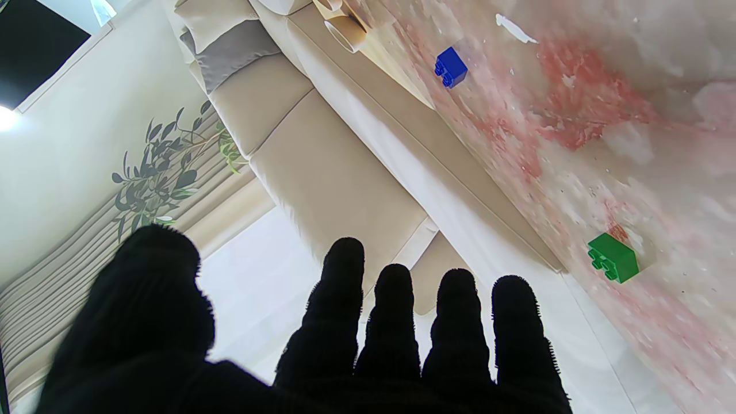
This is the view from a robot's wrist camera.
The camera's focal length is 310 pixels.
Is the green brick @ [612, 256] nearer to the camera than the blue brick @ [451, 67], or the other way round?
Closer: the green brick
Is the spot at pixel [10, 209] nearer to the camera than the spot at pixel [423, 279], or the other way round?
Closer: the spot at pixel [423, 279]
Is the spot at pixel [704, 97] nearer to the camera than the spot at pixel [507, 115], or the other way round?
Closer: the spot at pixel [704, 97]
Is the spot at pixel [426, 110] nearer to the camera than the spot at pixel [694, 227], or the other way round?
Closer: the spot at pixel [694, 227]
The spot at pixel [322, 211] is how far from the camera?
It's 60.4 cm away.
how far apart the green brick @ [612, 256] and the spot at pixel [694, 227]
They're about 9.9 cm apart.
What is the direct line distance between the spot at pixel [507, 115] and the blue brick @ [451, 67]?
8.1 cm
